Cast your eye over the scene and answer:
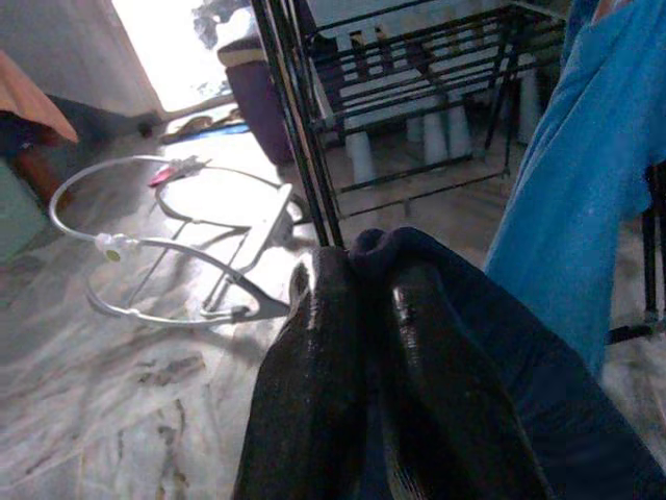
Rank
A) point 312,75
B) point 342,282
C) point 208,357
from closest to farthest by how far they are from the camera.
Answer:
point 342,282
point 312,75
point 208,357

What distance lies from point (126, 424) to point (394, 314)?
103.1 centimetres

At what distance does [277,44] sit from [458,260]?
0.62 meters

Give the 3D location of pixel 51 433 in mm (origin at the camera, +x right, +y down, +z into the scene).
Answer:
(-634, 408, 934)

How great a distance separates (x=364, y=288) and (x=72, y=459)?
106.2cm

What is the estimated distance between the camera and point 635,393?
74.8 centimetres

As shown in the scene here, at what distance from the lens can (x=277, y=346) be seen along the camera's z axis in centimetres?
6.7

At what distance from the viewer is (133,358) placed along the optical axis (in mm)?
1047

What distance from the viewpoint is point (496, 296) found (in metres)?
0.10

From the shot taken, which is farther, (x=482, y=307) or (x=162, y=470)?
(x=162, y=470)

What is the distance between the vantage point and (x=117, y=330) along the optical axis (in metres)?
1.13

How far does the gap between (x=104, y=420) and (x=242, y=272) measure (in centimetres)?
44.8

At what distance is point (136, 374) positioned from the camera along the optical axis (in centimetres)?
100.8

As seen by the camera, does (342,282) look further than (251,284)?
No

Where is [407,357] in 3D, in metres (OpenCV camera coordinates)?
(0.011, 0.016, 0.063)

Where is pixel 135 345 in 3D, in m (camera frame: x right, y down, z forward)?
(-0.515, 0.243, 1.079)

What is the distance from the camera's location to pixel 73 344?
113.1cm

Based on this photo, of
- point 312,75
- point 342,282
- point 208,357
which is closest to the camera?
point 342,282

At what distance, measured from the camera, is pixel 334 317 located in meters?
0.07

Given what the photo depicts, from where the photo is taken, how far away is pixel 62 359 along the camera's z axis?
3.596 ft

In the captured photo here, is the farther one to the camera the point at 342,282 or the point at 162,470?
the point at 162,470

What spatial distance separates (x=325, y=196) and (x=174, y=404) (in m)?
0.59

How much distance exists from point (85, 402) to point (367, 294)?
3.698ft
